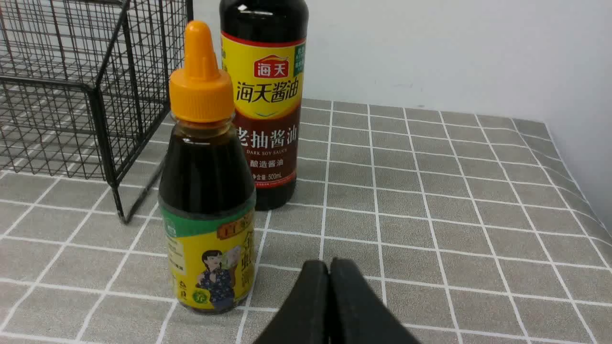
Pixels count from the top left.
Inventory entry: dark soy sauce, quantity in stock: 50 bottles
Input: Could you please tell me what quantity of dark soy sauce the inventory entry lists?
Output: The entry lists 50 bottles of dark soy sauce.
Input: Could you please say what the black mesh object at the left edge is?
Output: A wire rack or basket
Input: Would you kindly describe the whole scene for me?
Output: Two dark bottles with colourful labels stand on a grey tiled surface, the shorter one in front of the taller one. A black wire mesh rack or basket is at the left, and a pale wall runs along the back. The dark tips of a gripper reach in from the bottom edge.
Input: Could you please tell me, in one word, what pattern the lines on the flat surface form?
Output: Grid
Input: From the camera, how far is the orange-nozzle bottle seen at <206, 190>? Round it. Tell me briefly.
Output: 9 in from the camera.
